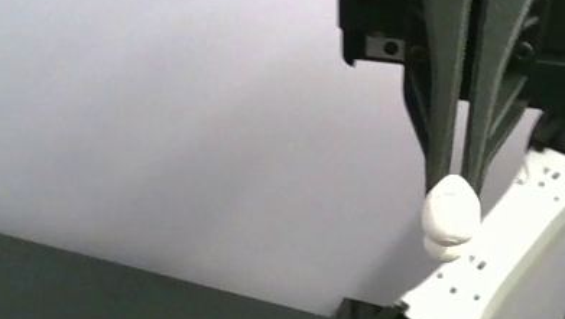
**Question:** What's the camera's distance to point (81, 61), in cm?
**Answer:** Looks like 73.2 cm.

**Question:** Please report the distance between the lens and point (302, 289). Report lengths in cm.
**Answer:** Somewhere near 75.7 cm.

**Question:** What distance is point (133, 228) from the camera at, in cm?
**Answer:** Maybe 77.1 cm.

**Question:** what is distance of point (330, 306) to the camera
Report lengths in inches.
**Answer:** It's 29.9 in away.

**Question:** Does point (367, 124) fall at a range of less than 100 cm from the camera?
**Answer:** yes

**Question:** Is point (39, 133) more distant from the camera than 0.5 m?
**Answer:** yes

